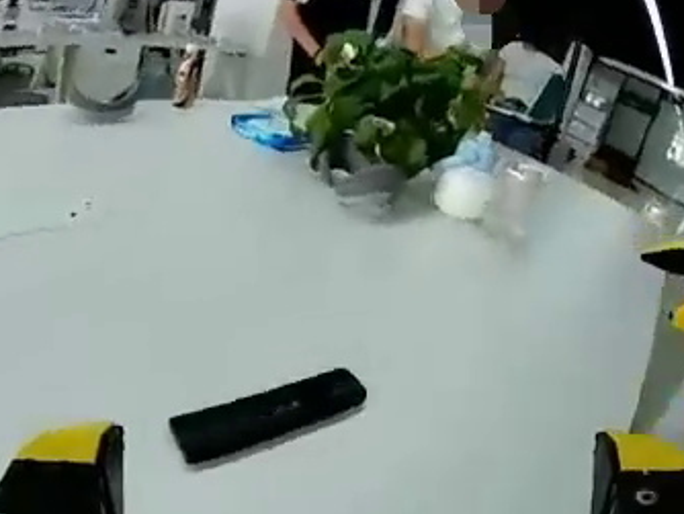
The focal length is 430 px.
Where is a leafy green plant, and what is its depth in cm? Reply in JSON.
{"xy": [404, 107], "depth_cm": 68.4}
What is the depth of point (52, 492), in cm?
6.1
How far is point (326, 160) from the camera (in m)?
0.725
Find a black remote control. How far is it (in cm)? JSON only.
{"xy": [209, 435], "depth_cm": 24.7}
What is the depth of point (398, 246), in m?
0.596
